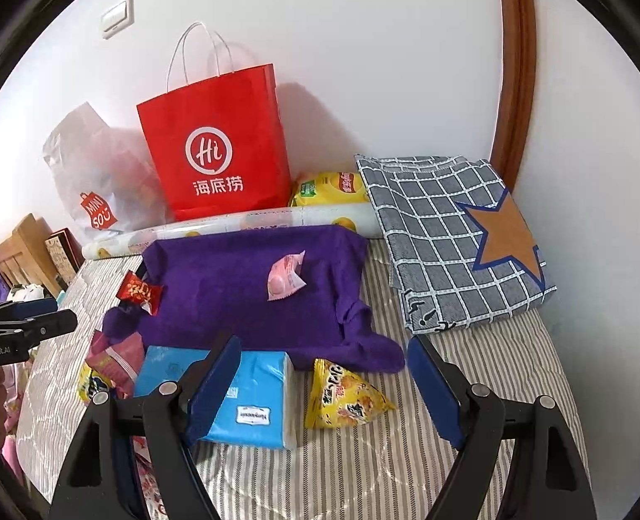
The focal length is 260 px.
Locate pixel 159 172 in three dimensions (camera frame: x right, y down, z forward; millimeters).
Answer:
(-285, -158, 372)

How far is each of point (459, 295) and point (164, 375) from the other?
33.2cm

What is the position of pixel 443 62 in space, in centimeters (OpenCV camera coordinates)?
(23.1, -37.7, 33.6)

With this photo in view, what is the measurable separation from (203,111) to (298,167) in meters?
0.23

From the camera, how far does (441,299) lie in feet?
0.88

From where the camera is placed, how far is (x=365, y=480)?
0.16 metres

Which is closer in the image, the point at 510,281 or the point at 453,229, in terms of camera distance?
the point at 510,281

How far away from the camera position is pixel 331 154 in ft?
1.59

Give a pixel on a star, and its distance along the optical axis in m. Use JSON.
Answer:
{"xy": [506, 234], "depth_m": 0.322}

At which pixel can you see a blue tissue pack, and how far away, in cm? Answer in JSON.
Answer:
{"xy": [252, 398], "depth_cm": 17.8}

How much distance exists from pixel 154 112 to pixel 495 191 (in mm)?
583

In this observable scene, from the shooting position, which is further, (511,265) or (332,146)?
(332,146)

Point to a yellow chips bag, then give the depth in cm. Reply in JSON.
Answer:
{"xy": [331, 189], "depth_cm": 44.9}

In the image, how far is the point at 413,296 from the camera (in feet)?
0.87

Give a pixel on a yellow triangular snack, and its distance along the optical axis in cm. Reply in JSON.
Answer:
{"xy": [344, 398], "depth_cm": 19.1}

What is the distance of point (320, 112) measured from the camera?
1.391ft

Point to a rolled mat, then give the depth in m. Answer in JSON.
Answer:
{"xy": [235, 227], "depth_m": 0.387}

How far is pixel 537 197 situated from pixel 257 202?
54.9 centimetres

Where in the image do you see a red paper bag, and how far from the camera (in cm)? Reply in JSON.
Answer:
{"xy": [219, 152], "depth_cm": 35.7}

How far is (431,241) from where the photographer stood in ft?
1.08

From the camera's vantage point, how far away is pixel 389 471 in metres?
0.17

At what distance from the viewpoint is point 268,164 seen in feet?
1.22
